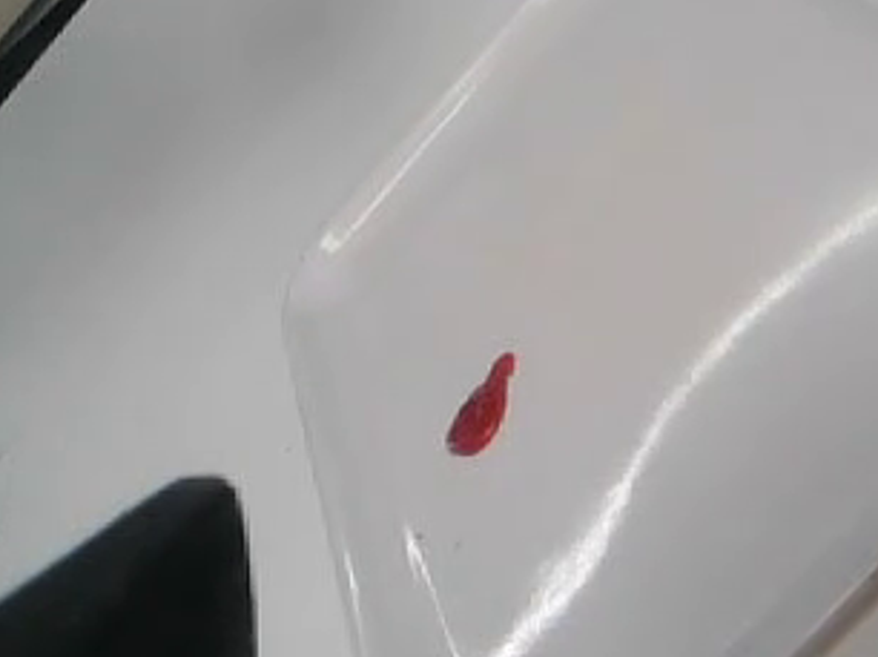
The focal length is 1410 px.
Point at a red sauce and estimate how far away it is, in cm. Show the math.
Location: (480, 420)
Edge pixels: (461, 453), (511, 353)
Size in the image = √((511 - 461)² + (453 - 353)²) = 112 px
Actual size ≈ 2.8 cm
Distance = focal length × actual size / size in the image = 1410 × 2.8 / 112 = 35.2 cm
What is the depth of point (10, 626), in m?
0.090
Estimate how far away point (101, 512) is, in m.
0.500
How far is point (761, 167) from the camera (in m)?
0.328
